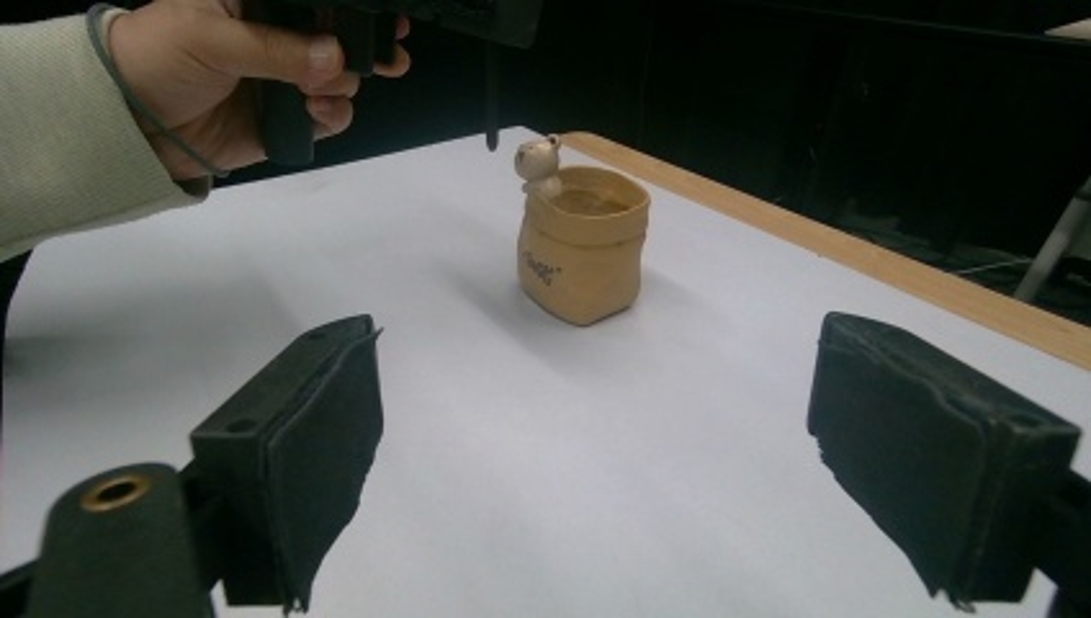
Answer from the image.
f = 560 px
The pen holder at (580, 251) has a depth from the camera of 32 cm.
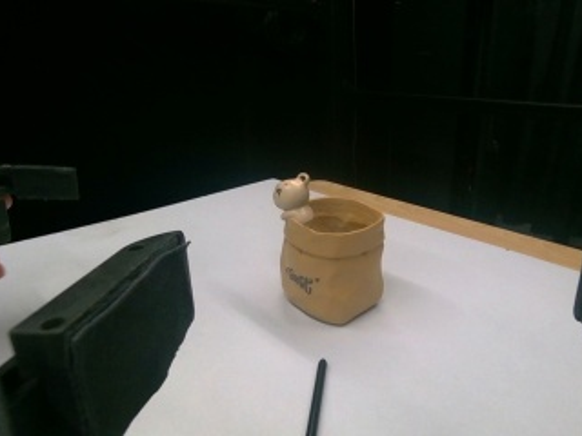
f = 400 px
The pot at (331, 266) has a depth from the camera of 28 cm.
